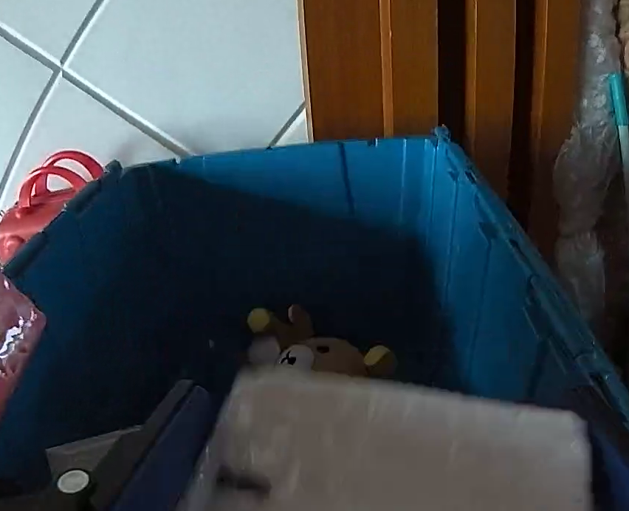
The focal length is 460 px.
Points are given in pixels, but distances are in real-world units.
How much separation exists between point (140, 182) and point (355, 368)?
338 millimetres

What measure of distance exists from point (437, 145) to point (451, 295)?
0.543 feet

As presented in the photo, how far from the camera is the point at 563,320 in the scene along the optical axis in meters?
0.194

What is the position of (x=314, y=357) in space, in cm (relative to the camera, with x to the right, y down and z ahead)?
(-0.2, 11.1, 48.8)

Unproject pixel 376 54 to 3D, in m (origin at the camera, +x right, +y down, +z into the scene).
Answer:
(0.090, -0.318, 0.666)

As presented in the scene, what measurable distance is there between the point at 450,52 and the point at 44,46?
710 mm

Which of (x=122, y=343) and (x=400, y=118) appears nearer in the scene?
(x=122, y=343)

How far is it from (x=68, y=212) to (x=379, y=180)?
341mm

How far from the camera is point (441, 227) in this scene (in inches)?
17.09

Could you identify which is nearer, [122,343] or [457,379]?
[457,379]

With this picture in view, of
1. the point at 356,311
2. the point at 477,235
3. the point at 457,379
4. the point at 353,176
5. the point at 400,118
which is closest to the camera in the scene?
the point at 477,235

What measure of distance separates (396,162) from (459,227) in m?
0.163

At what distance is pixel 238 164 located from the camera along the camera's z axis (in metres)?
0.516

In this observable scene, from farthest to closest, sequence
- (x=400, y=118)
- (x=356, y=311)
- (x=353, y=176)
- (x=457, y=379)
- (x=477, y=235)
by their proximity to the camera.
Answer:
(x=400, y=118) → (x=356, y=311) → (x=353, y=176) → (x=457, y=379) → (x=477, y=235)

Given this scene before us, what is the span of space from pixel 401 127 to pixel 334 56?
15.6 cm

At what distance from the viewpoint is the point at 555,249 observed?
89.0cm

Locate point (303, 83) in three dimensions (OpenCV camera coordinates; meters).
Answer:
(-0.023, -0.280, 0.710)

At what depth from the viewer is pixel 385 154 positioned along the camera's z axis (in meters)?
0.502

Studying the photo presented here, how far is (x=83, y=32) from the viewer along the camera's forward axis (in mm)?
650

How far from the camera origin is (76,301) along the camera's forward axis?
39.2cm

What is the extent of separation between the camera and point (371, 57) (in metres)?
0.668

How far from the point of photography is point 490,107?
0.701m

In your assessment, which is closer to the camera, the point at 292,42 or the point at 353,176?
the point at 353,176
